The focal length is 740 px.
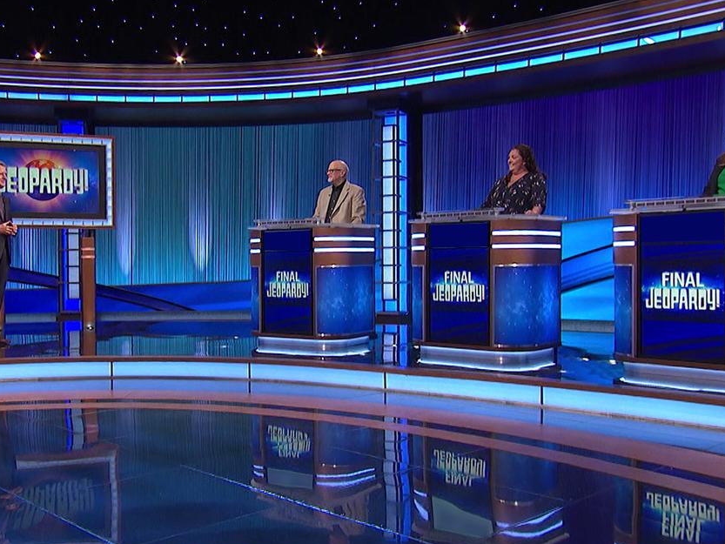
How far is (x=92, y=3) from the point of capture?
7251 millimetres

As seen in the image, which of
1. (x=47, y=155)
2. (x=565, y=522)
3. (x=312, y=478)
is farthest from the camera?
(x=47, y=155)

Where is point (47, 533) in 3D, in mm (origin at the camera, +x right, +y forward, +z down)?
(-933, 2170, 773)

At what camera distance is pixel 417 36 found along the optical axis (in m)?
7.80

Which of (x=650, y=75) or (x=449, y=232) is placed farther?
(x=650, y=75)

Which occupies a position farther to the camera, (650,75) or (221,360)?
(650,75)

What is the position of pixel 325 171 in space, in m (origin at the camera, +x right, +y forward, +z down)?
(-0.46, 9.12, -1.23)

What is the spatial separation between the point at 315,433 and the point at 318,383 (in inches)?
50.7

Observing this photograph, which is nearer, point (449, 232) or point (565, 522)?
point (565, 522)

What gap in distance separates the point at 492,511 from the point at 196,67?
7.20 meters

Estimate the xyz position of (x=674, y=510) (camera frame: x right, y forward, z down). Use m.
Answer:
(0.97, 2.37, 0.74)

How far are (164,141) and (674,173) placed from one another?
594 cm

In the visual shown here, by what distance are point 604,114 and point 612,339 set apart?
7.69 feet

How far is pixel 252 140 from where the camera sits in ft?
30.5

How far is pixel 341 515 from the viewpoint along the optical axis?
2.34 metres

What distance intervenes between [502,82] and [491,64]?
0.67ft

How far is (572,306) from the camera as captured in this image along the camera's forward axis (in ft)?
25.7

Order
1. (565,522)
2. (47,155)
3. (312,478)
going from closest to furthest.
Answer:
(565,522) → (312,478) → (47,155)

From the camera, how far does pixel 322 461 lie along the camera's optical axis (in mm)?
2991

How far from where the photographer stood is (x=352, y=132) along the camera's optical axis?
29.2 feet

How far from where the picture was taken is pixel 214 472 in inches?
111

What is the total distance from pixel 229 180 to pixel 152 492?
7120 mm

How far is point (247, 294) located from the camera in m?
9.48
